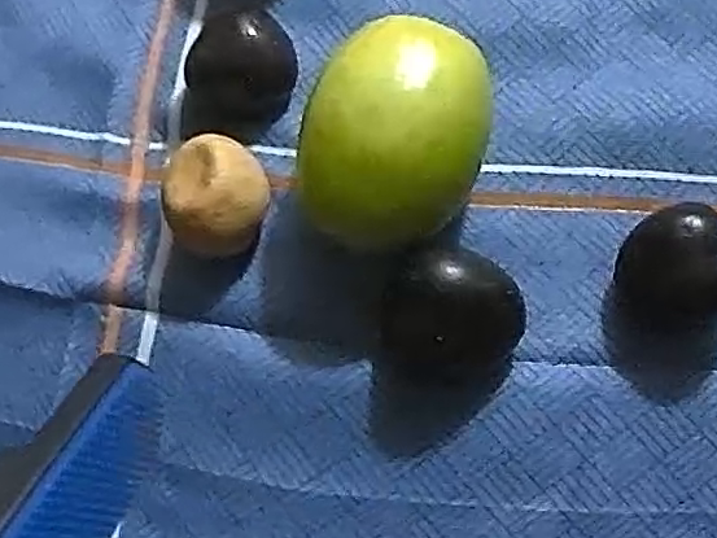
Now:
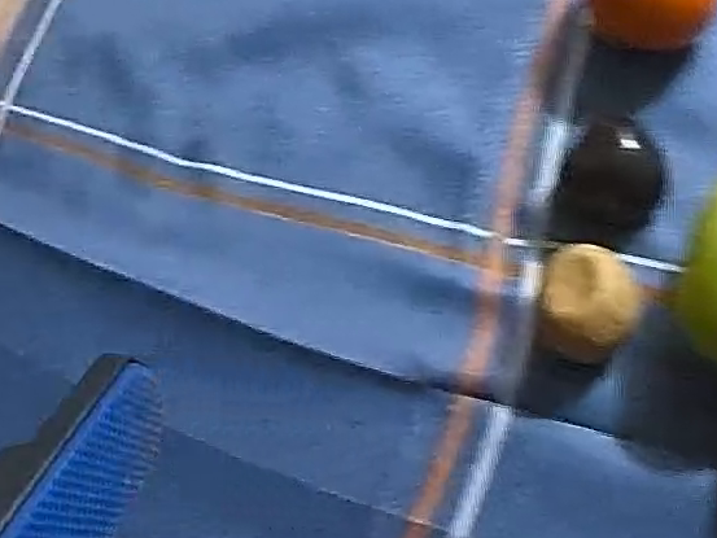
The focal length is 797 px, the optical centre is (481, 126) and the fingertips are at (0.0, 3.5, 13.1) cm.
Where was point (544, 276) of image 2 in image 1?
[170, 172]
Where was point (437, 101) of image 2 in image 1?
[83, 19]
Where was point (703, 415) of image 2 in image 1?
[348, 302]
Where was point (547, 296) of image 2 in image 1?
[170, 190]
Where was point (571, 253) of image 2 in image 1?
[191, 144]
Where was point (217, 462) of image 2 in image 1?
out of view
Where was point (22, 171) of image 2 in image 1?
out of view
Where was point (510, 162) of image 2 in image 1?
[149, 68]
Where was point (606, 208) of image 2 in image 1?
[232, 98]
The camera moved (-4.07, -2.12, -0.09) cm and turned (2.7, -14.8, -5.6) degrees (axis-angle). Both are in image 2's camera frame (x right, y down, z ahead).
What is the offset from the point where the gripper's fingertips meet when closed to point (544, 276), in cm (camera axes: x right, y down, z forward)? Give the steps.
Match in image 1: (170, 172)
Lens distortion: too large to triangulate
Depth ≈ 18.0 cm
Right of the camera = (x - centre x) * depth / focal length = (544 - 481) * 18.0 / 797 = 1.4 cm
Down from the camera = (y - centre y) * depth / focal length = (276 - 126) * 18.0 / 797 = 3.4 cm
From the fingertips = (right, down, depth) - fingertips = (1.4, 3.4, 18.0) - (0.0, 3.5, 13.1) = (1.4, -0.1, 4.9) cm
Is that point where the fingertips would close? no
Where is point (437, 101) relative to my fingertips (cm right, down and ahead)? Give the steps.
Match in image 1: (83, 19)
Lens distortion: too large to triangulate
Depth ≈ 22.4 cm
Right of the camera = (x - centre x) * depth / focal length = (437 - 481) * 22.4 / 797 = -1.2 cm
Down from the camera = (y - centre y) * depth / focal length = (101 - 126) * 22.4 / 797 = -0.7 cm
From the fingertips = (right, down, depth) - fingertips = (-1.2, -0.7, 22.4) - (0.0, 3.5, 13.1) = (-1.2, -4.2, 9.3) cm
Is that point where the fingertips would close? no
